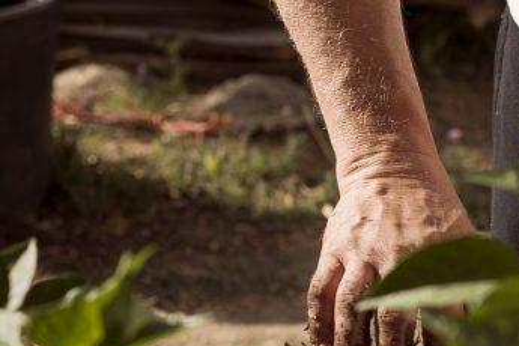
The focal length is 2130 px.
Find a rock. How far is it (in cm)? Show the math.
Position in the image: (257, 103)
Endpoints: (193, 103), (313, 106)
Apparent size = sqrt((313 - 193)^2 + (106 - 103)^2) = 120 px
Real size ≈ 20.1 cm
Depth = focal length * real size / apparent size = 2130 * 20.1 / 120 = 356.8 cm
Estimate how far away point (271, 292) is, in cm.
289.5
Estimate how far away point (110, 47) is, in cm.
372.7
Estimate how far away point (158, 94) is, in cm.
360.9
